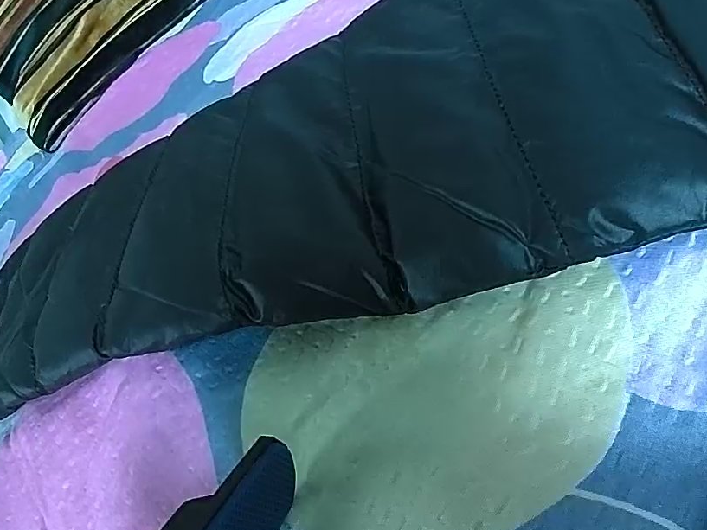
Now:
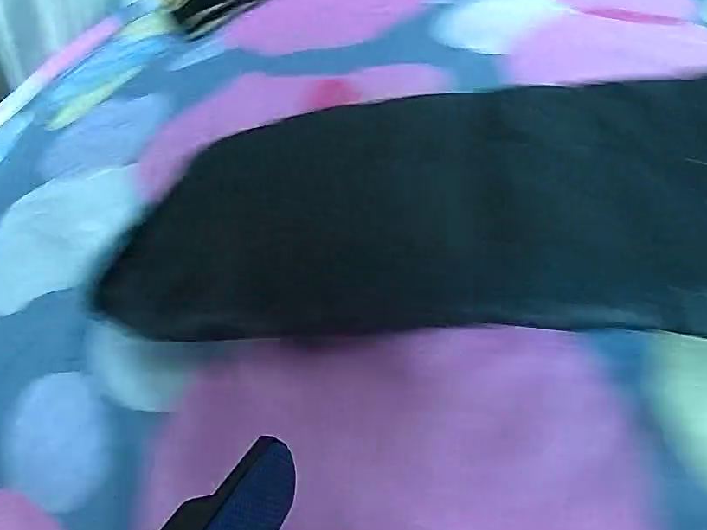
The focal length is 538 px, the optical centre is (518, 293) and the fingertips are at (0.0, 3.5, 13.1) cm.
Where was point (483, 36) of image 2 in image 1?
[234, 62]
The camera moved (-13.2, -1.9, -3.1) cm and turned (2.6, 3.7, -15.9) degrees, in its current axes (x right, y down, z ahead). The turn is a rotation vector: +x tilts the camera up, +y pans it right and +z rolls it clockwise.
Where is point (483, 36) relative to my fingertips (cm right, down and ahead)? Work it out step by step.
Match in image 1: (234, 62)
Lens distortion: too large to triangulate
Depth ≈ 31.0 cm
Right of the camera ≈ -2.2 cm
Down from the camera ≈ -16.1 cm
Offset = (right, down, depth) - fingertips = (-2.2, -16.1, 31.0) - (0.0, 3.5, 13.1) = (-2.2, -19.6, 17.9) cm
Between the fingers? no
